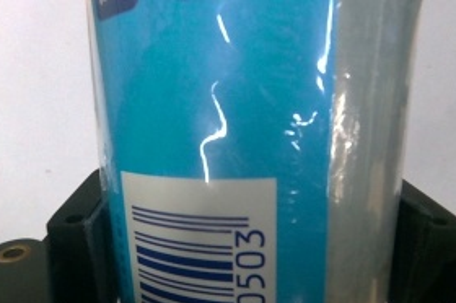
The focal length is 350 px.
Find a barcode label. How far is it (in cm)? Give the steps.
Location: (199, 285)
Edges: (134, 281), (276, 281)
Apparent size = 276 − 134 = 142 px
True size ≈ 2.9 cm
Depth = focal length × true size ÷ apparent size = 350 × 2.9 ÷ 142 = 7.1 cm
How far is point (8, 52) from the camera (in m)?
0.277
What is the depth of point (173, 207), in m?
0.065
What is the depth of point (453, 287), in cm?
7.8
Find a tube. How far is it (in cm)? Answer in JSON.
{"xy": [232, 163], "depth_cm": 6.0}
